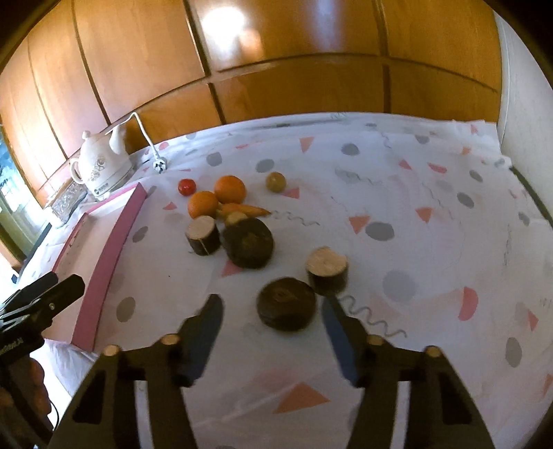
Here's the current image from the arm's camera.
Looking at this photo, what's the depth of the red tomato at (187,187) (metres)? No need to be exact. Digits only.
0.29
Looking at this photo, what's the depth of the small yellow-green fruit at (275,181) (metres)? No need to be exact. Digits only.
0.26
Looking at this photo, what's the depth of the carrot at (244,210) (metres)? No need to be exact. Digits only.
0.24
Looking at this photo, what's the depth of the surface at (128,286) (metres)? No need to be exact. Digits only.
0.20
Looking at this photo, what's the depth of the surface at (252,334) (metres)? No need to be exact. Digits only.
0.15
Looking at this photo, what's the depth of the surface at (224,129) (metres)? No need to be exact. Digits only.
0.43
